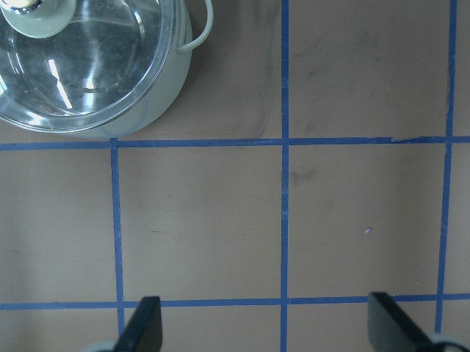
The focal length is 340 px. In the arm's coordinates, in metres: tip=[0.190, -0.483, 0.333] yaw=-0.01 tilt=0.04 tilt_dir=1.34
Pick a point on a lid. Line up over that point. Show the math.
Lid: pixel (95, 72)
Spot straight below the gripper: (243, 205)
Error right in the picture ≈ -0.175 m
Error up in the picture ≈ 0.172 m
Picture right, in the arm's axes = (cos(yaw), sin(yaw)) = (cos(-0.01), sin(-0.01)) = (1.000, -0.010)
Picture up, in the arm's axes = (-sin(yaw), cos(yaw)) = (0.010, 1.000)
Move = error right × picture right + error up × picture up = -0.175 × (1.000, -0.010) + 0.172 × (0.010, 1.000) = (-0.173, 0.174) m
Goal = tip + move = (0.190, -0.483) + (-0.173, 0.174) = (0.017, -0.309) m
Length of the move = √((-0.173)² + 0.174²) = 0.245 m
Lined up before moving (within 0.02 m)? 0.245 ≥ 0.02, so no
